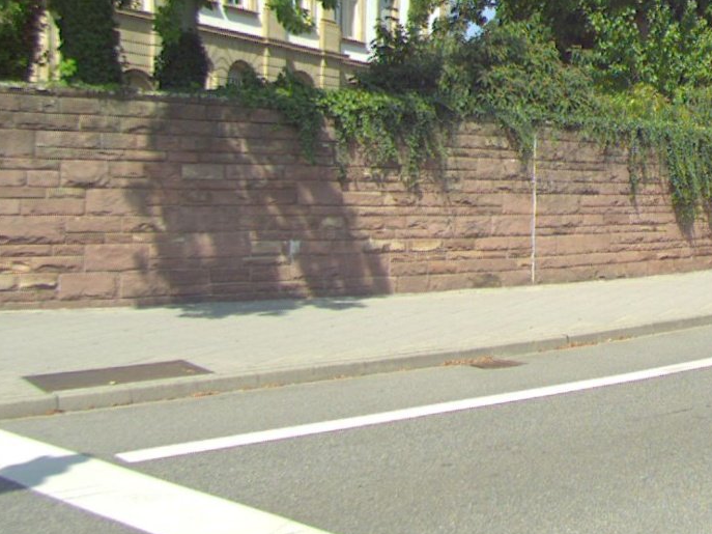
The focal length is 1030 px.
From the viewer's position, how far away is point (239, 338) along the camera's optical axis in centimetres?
1018

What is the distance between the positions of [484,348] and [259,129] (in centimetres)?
432

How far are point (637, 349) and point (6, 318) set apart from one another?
247 inches

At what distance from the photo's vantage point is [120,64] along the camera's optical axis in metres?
13.0

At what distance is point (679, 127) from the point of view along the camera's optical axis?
54.4ft

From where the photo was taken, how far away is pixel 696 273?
53.6 feet

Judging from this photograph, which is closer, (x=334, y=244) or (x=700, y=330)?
(x=700, y=330)

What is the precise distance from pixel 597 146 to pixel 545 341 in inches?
228

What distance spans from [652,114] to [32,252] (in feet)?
34.2

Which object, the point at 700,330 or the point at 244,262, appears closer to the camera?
the point at 700,330

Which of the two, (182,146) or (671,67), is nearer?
(182,146)

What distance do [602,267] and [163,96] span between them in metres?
7.07

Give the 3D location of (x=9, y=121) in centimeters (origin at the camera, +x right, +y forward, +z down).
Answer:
(-354, 1178, -150)

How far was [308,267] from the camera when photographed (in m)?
13.2

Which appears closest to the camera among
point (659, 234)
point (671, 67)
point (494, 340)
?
point (494, 340)

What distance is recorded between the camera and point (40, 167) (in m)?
11.9

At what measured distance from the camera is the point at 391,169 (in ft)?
44.4

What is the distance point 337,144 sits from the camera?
42.9ft

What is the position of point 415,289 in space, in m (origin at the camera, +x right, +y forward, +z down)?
(0.80, 13.84, 0.29)

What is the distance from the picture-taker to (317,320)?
11177 millimetres

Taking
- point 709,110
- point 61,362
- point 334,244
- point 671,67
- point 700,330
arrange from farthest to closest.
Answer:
point 671,67 → point 709,110 → point 334,244 → point 700,330 → point 61,362

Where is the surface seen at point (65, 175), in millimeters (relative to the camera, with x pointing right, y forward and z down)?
(-3038, 12002, -976)

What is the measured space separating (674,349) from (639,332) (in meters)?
1.46
